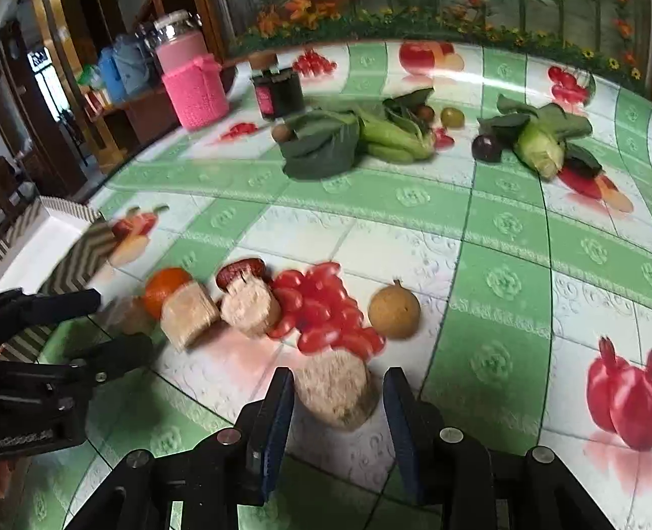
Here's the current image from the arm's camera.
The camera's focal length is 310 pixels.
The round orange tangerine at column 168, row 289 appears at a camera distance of 15.1 cm.
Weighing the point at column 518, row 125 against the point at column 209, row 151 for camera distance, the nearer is the point at column 518, row 125.
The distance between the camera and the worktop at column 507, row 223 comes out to 17.9 cm.
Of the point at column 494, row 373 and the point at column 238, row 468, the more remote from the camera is the point at column 494, row 373.
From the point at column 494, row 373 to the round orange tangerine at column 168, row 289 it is 16.8 cm.
